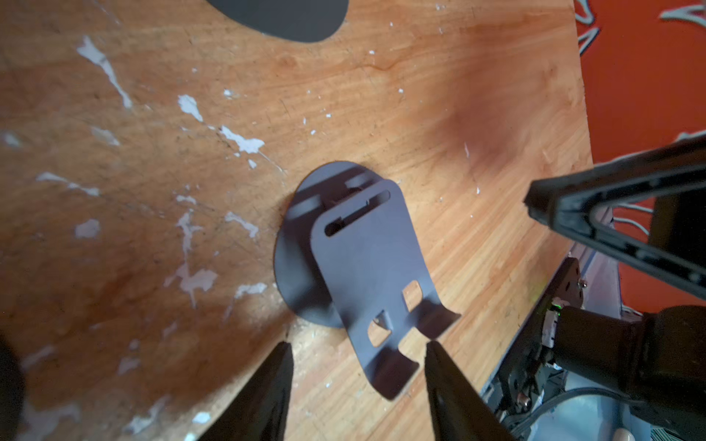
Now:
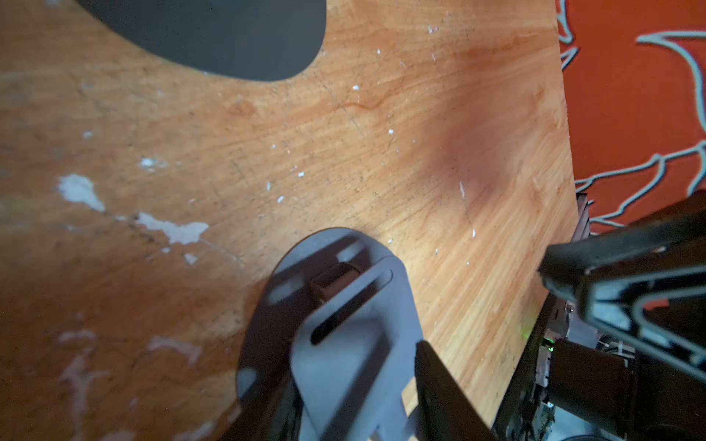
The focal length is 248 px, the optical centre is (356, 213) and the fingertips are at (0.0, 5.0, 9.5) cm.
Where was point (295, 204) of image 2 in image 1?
[323, 138]
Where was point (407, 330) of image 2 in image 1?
[403, 239]
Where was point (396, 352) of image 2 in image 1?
[394, 255]
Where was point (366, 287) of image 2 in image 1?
[368, 202]
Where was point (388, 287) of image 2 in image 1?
[386, 203]
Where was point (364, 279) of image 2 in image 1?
[365, 194]
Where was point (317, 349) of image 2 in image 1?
[330, 240]
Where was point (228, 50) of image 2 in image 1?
[277, 17]
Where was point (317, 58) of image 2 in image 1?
[341, 27]
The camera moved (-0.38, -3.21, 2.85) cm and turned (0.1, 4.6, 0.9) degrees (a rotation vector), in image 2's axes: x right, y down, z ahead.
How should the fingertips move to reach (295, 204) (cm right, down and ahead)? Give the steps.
Same point in image 1: (323, 138)
Lens distortion: small, but non-square pixels can throw off triangulation
Depth: about 9.6 cm
Right of the camera = (x - centre x) * depth / focal length = (295 - 356) * 9.6 / 248 = -2.4 cm
Down from the camera = (y - centre y) * depth / focal length = (204 - 213) * 9.6 / 248 = -0.3 cm
Offset = (right, down, depth) - fingertips = (-2.4, -0.3, 9.6) - (0.0, 5.0, 9.5) = (-2.4, -5.3, 0.1) cm
Between the fingers? no
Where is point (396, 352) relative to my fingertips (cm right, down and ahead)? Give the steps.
Same point in image 1: (394, 255)
Lens distortion: small
Corrected for the turn = (394, 255) rotated by (-0.1, -4.6, -0.9) degrees = (374, 255)
Disparity in y = 255 - 352 = -97 px
Pixels from centre = 255 - 213 = 42 px
Depth = (focal length * move down - pixels from centre * move ahead) / disparity = (248 * (-3.21) - 42 * 2.85) / (-97) = (-796.08 - 119.7) / (-97) = -915.78 / (-97) = 9.4 cm
Right of the camera: about 1.5 cm
Down from the camera: about 5.0 cm
Offset = (right, down, depth) - fingertips = (1.5, 5.0, 9.4) - (0.0, 5.0, 9.5) = (1.5, 0.0, -0.1) cm
Between the fingers? yes
